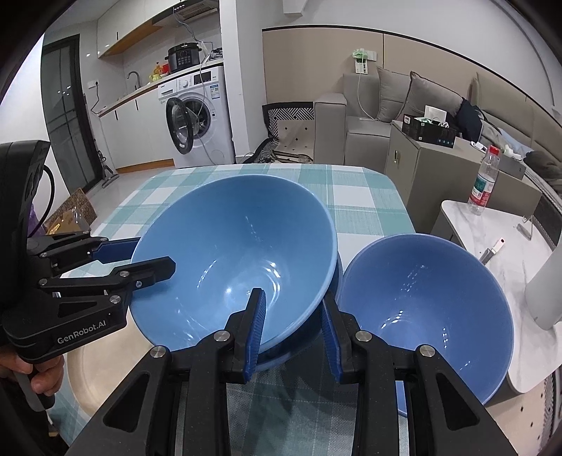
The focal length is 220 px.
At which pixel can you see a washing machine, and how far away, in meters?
[197,116], 1.299 meters

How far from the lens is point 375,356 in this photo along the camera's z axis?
6.4 centimetres

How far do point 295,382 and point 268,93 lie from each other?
6.910 feet

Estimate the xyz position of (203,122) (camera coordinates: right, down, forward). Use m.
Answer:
(-0.664, -0.919, 1.362)

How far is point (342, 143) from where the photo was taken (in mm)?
1148

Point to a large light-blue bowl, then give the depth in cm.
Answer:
(232, 253), 21.8 cm

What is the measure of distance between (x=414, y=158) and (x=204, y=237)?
2.245 ft

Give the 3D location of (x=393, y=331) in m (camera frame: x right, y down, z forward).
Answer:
(0.103, 0.089, 0.186)

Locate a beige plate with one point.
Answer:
[88, 365]

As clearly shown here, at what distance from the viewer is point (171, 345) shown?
12.0 centimetres

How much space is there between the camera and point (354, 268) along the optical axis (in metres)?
0.165

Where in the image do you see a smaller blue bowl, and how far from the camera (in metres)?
[422,309], 0.190 metres

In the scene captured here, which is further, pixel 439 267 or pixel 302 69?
pixel 302 69

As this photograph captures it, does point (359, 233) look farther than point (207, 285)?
Yes

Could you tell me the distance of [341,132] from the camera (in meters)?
1.097

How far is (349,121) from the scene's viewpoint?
4.080 ft

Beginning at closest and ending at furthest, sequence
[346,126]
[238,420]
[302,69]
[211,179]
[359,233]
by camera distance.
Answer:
[238,420], [359,233], [211,179], [346,126], [302,69]

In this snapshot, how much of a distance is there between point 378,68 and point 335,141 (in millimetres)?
813

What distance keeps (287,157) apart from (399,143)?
1083 millimetres

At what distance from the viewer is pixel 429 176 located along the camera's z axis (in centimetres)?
57.9

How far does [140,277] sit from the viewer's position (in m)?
0.121

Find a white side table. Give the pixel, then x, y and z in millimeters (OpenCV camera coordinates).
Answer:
(467, 225), at (499, -51, 454)
